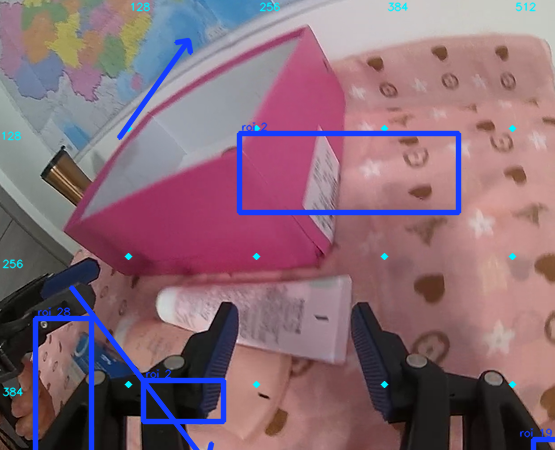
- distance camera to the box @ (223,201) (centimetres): 14.6
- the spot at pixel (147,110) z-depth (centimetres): 44.0
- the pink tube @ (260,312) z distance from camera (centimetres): 16.1
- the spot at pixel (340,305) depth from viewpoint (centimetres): 14.9
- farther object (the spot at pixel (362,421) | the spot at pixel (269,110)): spot at pixel (269,110)
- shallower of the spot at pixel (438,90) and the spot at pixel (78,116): spot at pixel (438,90)
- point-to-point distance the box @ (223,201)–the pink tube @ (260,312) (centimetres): 7.0
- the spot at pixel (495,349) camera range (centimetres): 9.3
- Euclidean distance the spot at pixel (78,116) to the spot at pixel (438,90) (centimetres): 69.6
